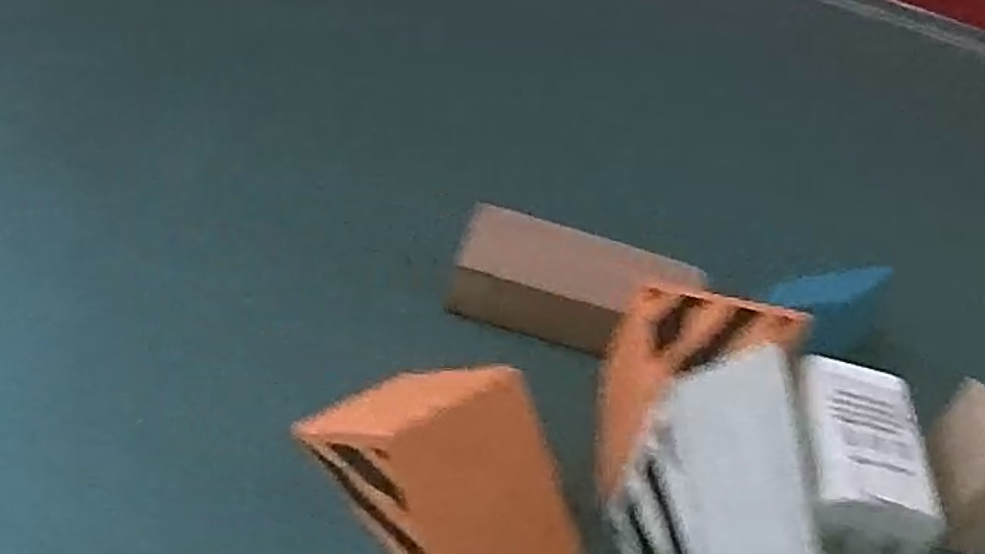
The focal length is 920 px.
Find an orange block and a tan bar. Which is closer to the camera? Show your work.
Orange block: at (450, 498), depth ~ 15.4 cm
Tan bar: at (561, 277), depth ~ 20.2 cm
Compare the depths: 15.4 < 20.2
Closer: orange block
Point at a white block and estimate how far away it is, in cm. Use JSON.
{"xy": [738, 520], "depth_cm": 15.1}
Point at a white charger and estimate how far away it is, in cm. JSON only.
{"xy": [871, 454], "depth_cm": 16.3}
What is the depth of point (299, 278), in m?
0.217
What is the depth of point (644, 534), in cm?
16.1
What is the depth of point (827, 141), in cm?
30.6
